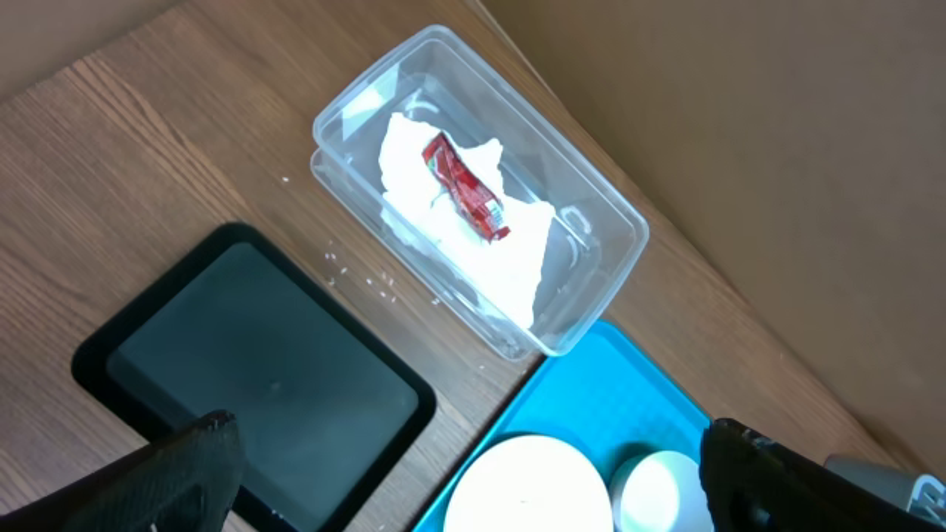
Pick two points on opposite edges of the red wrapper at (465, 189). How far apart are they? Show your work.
Physical size ~ 13.4 cm
Edges: (428, 145), (504, 235)
Size in the image = sqrt((504 - 428)**2 + (235 - 145)**2) = 118 px
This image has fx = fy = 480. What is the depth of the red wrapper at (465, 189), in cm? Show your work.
Distance from the camera = focal length * physical size / size in the image = 480 * 13.4 / 118 = 54.5 cm
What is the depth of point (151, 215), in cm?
46.0
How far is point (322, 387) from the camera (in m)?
0.47
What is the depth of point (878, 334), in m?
0.55
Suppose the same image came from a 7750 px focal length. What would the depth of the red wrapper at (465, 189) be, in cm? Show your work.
Distance from the camera = focal length * physical size / size in the image = 7750 * 13.4 / 118 = 880.1 cm
